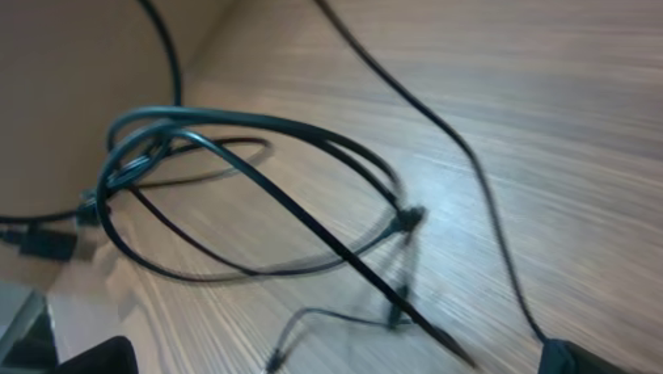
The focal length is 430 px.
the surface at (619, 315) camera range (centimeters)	24
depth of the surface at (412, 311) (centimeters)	32
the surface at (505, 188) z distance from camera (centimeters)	32
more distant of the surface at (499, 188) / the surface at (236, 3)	surface at (236, 3)
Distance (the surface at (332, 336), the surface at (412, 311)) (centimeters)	8
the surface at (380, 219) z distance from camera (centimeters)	38
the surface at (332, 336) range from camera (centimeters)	36
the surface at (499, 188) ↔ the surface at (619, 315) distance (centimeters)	12
